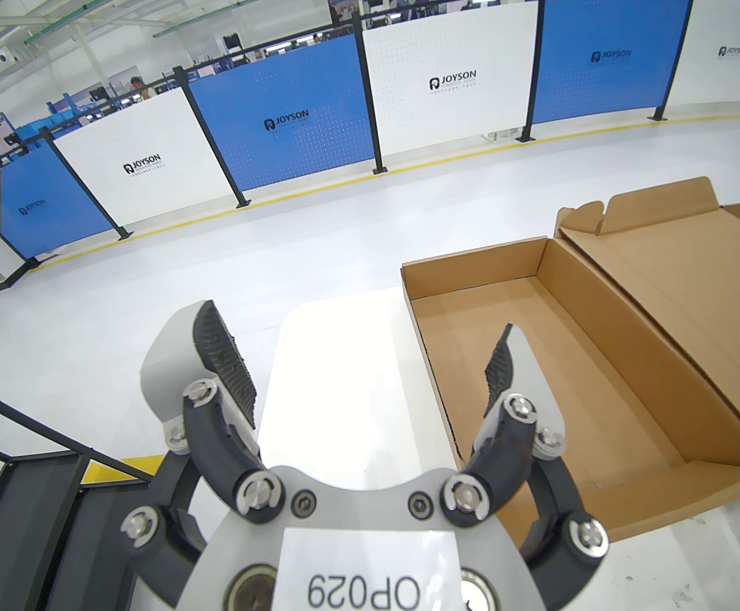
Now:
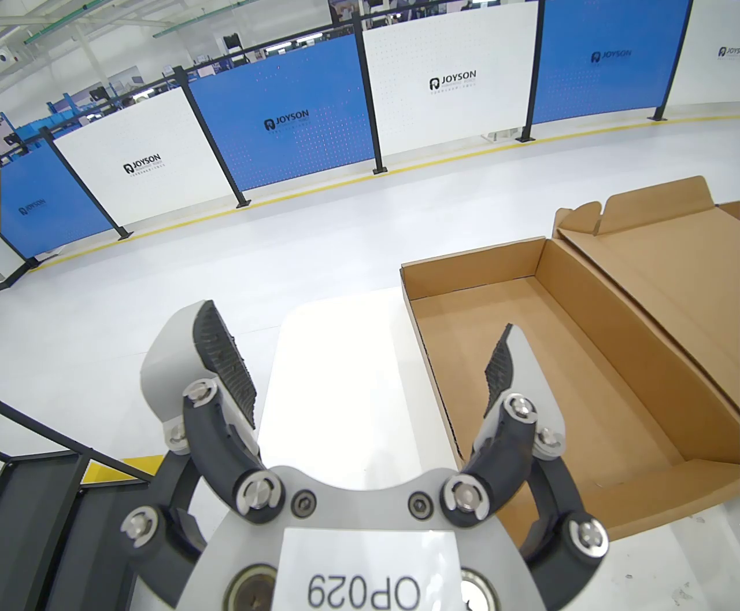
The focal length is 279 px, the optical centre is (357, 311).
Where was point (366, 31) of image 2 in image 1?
[366, 31]
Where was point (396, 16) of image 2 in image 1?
[396, 16]
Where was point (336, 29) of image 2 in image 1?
[336, 29]
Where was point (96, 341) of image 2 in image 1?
[96, 341]
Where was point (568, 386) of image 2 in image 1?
[568, 386]
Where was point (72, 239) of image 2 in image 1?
[72, 239]
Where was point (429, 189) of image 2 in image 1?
[429, 189]
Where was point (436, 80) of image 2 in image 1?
[436, 79]
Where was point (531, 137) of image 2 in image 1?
[531, 137]
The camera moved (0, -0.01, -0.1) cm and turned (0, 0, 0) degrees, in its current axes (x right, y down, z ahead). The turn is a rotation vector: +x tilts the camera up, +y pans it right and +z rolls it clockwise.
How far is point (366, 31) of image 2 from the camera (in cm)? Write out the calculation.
Match in image 1: (366, 31)
Lens distortion: too large to triangulate
Depth ~ 184.1 cm
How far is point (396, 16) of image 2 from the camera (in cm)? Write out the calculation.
Match in image 1: (396, 16)
Lens distortion: too large to triangulate
Depth ~ 185.4 cm
